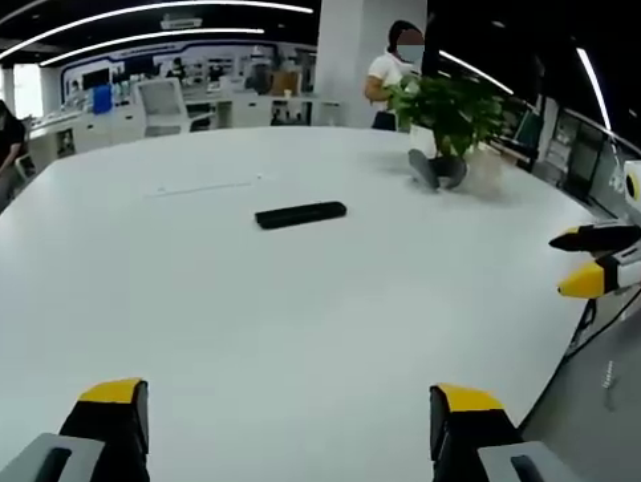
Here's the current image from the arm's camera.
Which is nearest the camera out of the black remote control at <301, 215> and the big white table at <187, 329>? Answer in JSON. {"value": "big white table"}
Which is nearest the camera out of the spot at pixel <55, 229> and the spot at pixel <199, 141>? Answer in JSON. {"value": "spot at pixel <55, 229>"}
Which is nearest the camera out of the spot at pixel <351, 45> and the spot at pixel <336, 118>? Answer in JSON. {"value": "spot at pixel <351, 45>"}
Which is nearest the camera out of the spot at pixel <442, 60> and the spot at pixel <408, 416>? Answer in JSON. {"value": "spot at pixel <408, 416>"}
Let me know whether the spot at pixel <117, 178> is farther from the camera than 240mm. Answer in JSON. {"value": true}
